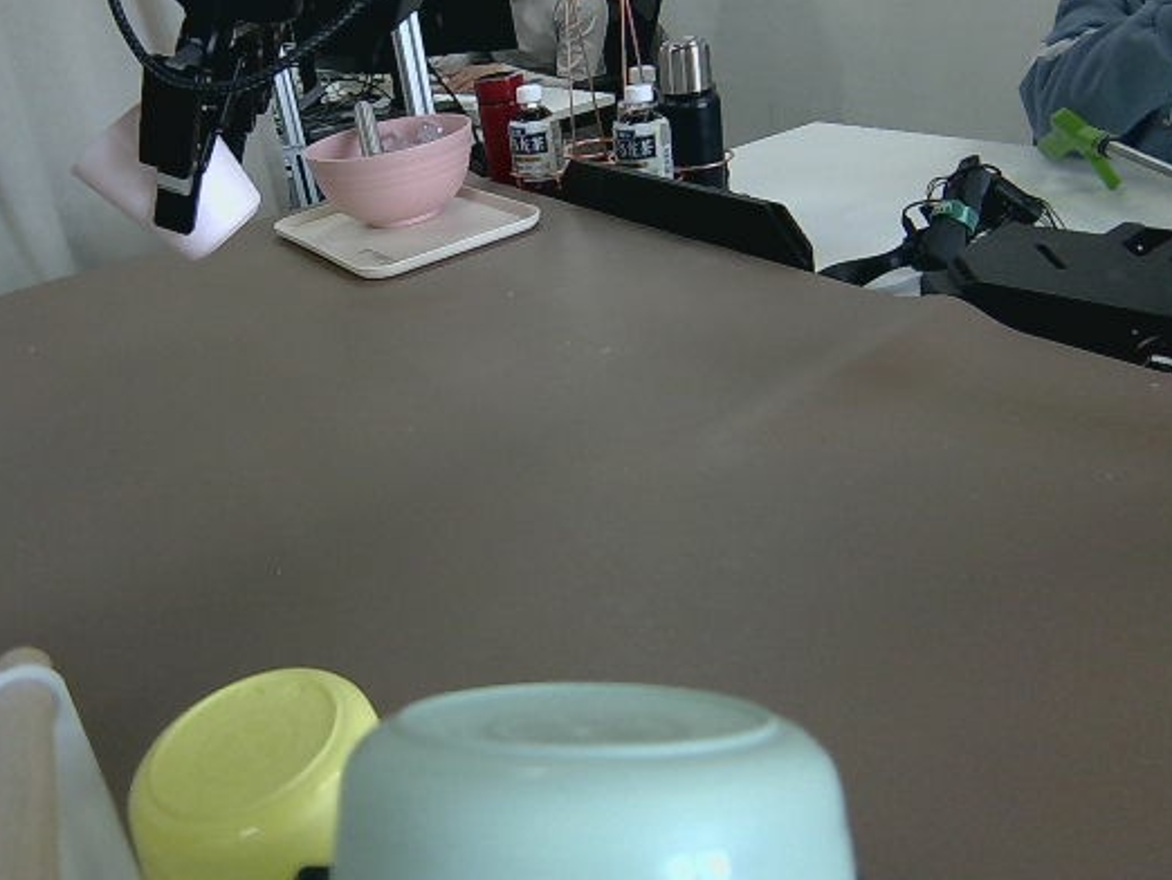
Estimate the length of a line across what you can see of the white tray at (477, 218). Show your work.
Actual size ≈ 25.9 cm
Opposite edges: (306, 247), (538, 218)
Size in the image = √((538 − 306)² + (247 − 218)²) = 234 px
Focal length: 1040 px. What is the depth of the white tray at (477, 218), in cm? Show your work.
Distance = focal length × actual size ÷ size in the image = 1040 × 25.9 ÷ 234 = 115.1 cm
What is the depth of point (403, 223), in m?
1.17
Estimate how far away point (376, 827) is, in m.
0.11
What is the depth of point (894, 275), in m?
1.04
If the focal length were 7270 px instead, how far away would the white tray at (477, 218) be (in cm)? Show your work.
Distance = focal length × actual size ÷ size in the image = 7270 × 25.9 ÷ 234 = 804.7 cm
